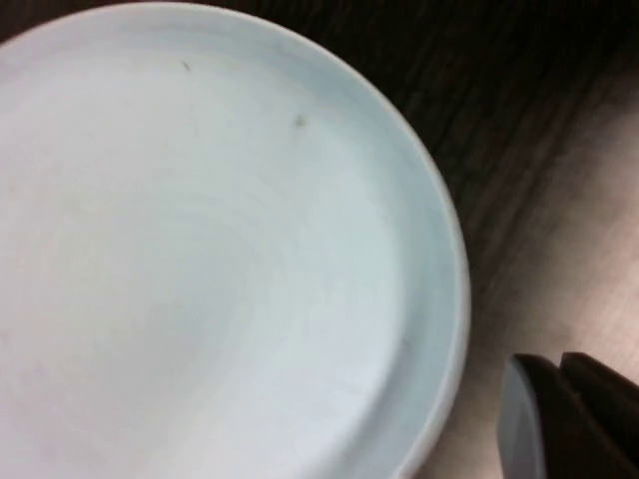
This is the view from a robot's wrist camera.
In terms of distance to the camera, which is greater: the spot at (x=585, y=367) or the spot at (x=44, y=429)?
When the spot at (x=585, y=367) and the spot at (x=44, y=429) are compared by camera distance, the farther is the spot at (x=44, y=429).

Does the spot at (x=253, y=350) fall at a range of less than 20 inches from the camera?
yes

For this image, determine the depth of the spot at (x=174, y=190). In inches, please.
The depth of the spot at (x=174, y=190) is 8.6 inches.

